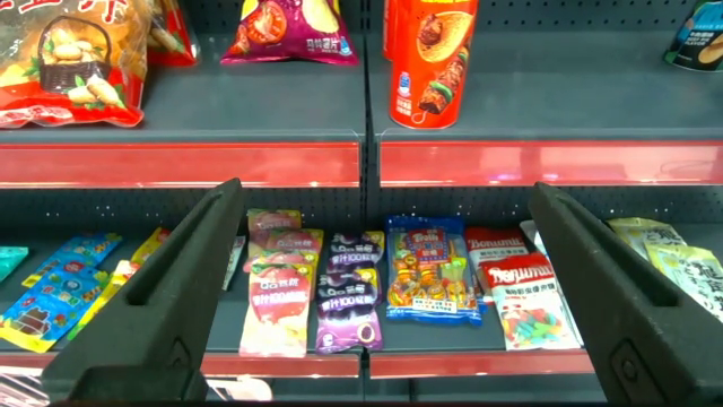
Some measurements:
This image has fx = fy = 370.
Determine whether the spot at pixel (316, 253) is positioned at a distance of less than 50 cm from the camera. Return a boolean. False
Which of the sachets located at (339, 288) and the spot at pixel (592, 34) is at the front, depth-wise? It looks like the spot at pixel (592, 34) is nearer.
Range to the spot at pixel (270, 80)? The camera is 42.3 cm from the spot at pixel (270, 80).
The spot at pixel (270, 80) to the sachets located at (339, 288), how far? Roughly 39.6 cm.
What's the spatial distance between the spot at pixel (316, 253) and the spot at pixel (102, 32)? ~47.5 cm
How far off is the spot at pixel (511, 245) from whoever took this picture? 73.0 cm or so.
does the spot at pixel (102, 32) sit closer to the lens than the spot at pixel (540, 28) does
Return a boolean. True
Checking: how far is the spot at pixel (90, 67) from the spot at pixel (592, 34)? It's about 63.8 cm.
